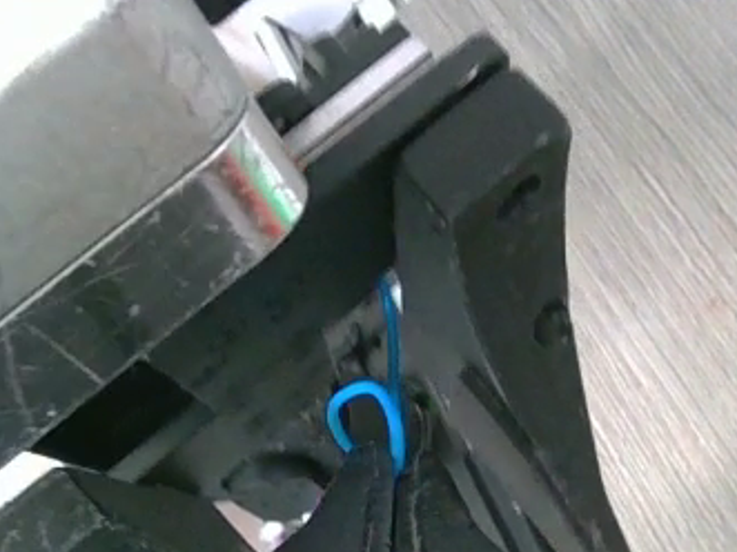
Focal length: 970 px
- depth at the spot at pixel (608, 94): 456 mm
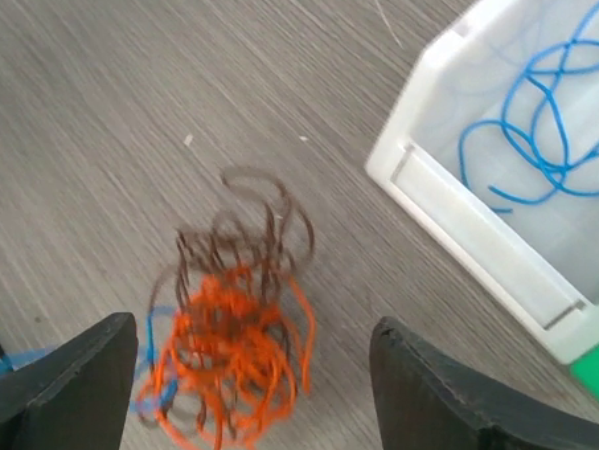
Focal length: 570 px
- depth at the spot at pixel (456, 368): 105 mm
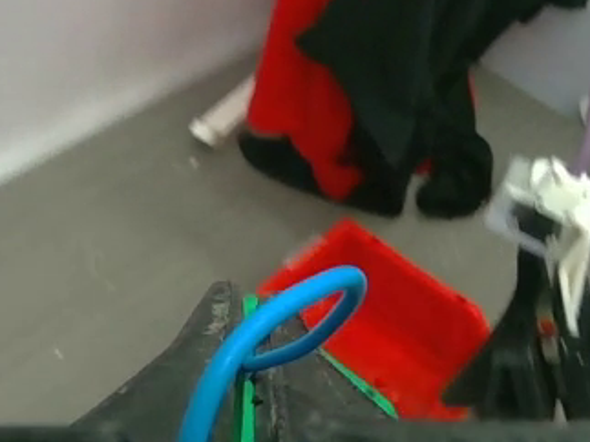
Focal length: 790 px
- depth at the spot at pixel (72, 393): 646 mm
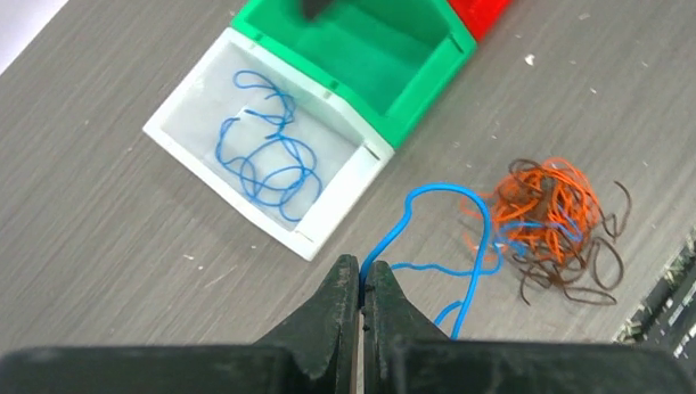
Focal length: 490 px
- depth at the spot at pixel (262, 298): 445 mm
